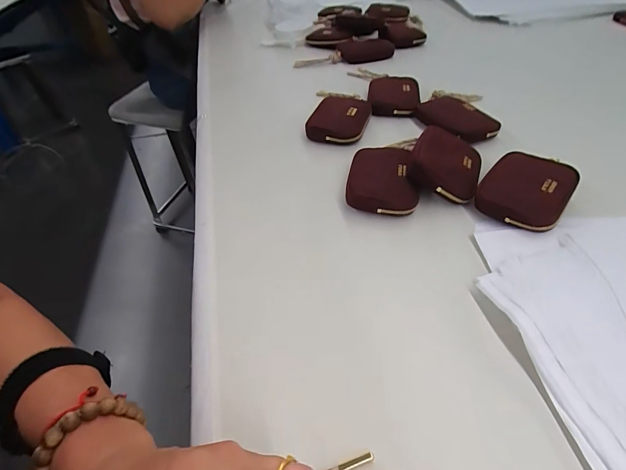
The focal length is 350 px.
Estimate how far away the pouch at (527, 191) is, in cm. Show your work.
Edges: (483, 176), (567, 204)
Real size ≈ 9.8 cm
Apparent size = √((567 - 483)² + (204 - 176)²) = 89 px
Depth = focal length × real size / apparent size = 350 × 9.8 / 89 = 38.5 cm
